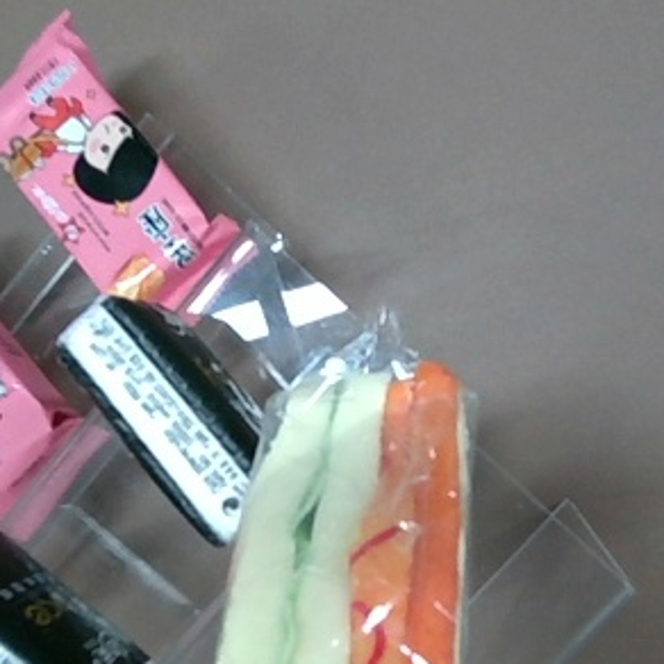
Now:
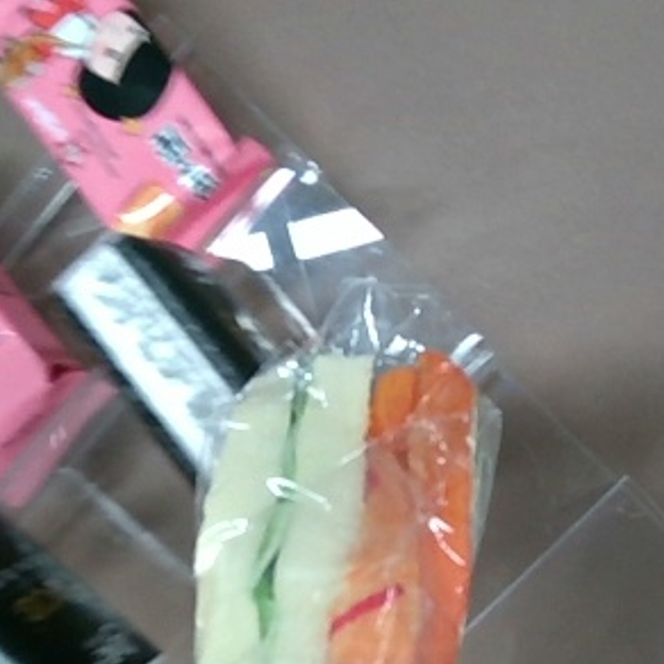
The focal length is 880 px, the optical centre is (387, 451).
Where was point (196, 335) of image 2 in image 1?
[173, 376]
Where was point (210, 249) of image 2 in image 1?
[189, 309]
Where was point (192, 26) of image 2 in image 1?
[174, 121]
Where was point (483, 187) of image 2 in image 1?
[429, 251]
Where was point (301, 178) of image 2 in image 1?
[269, 247]
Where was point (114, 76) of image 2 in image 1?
[107, 167]
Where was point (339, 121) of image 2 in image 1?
[303, 198]
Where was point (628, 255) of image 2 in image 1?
[558, 305]
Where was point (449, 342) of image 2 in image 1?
hidden
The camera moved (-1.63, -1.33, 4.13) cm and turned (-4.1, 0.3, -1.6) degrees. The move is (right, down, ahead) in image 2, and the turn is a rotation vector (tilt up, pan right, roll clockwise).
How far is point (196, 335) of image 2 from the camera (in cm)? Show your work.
Match in image 1: (173, 376)
Lens distortion: small
Without the rotation = (173, 376) rotated by (4.1, -0.3, 1.6) degrees = (169, 306)
Disparity in y = 306 - 335 = -29 px
Pixels from centre = 306 - 451 = -145 px
Depth = (focal length * move down - pixels from centre * move ahead) / disparity = (880 * (-1.33) - (-145) * 4.13) / (-29) = (-1170.4 - (-598.85)) / (-29) = -571.55 / (-29) = 19.7 cm
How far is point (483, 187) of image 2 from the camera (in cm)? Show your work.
Match in image 1: (429, 251)
Lens distortion: small
Without the rotation = (429, 251) rotated by (4.1, -0.3, 1.6) degrees = (432, 185)
Disparity in x = 432 - 483 = -51 px
Pixels from centre = 432 - 387 = 45 px
Depth = (focal length * move right - pixels from centre * move ahead) / disparity = (880 * (-1.63) - 45 * 4.13) / (-51) = (-1434.4 - 185.85) / (-51) = -1620.25 / (-51) = 31.8 cm
